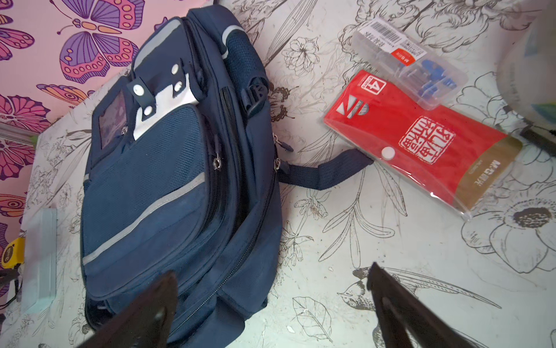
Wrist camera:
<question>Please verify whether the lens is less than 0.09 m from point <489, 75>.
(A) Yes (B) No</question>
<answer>B</answer>
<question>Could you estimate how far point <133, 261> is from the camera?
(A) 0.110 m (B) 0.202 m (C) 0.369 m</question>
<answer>B</answer>
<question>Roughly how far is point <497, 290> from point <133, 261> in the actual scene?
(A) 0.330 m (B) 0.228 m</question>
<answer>A</answer>
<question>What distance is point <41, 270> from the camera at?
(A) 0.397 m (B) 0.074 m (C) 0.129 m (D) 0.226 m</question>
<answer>A</answer>
